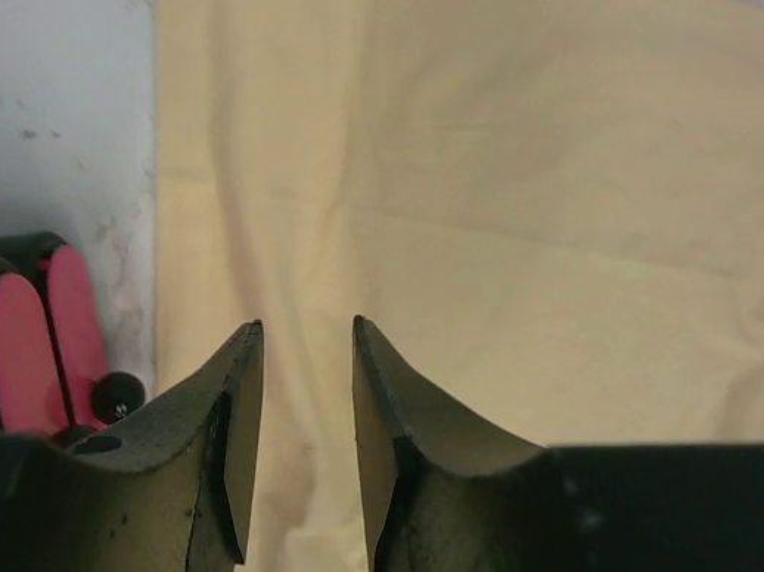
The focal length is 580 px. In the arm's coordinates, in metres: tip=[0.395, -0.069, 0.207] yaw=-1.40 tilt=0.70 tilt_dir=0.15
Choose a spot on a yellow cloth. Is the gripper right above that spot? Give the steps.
Yellow cloth: pixel (483, 142)
Spot straight below the gripper: (306, 234)
Gap right in the image ≈ 0.101 m
Gap up in the image ≈ 0.052 m
Image right, in the arm's axes = (cos(yaw), sin(yaw)) = (cos(-1.40), sin(-1.40)) = (0.170, -0.985)
Image up, in the arm's axes = (-sin(yaw), cos(yaw)) = (0.985, 0.170)
Move = gap right * image right + gap up * image up = 0.101 * (0.170, -0.985) + 0.052 * (0.985, 0.170) = (0.068, -0.091) m
New position = tip + move = (0.395, -0.069) + (0.068, -0.091) = (0.463, -0.160) m
Length of the move = sqrt(0.068^2 + (-0.091)^2) = 0.114 m
Lined up (within 0.02 m)? 0.114 >= 0.02, so no
